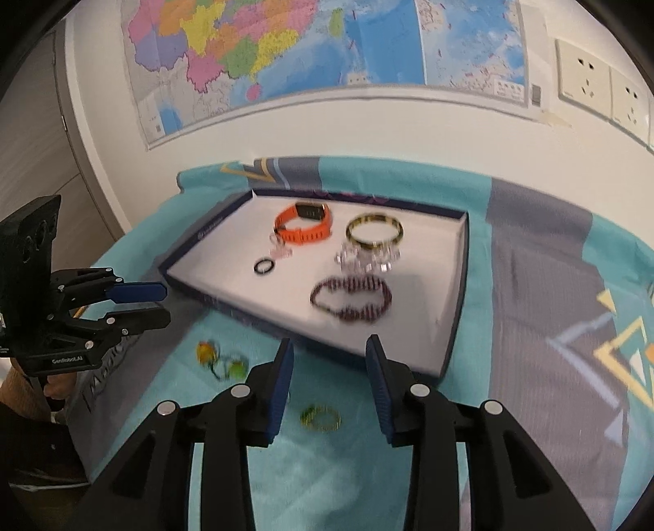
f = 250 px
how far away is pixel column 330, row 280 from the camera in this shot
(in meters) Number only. 0.224
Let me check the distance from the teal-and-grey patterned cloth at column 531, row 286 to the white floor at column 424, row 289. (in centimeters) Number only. 11.4
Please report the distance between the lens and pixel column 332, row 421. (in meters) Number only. 0.142
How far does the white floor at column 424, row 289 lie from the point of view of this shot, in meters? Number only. 0.204
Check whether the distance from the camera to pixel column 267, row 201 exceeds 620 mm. nope
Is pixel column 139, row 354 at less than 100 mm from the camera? nope
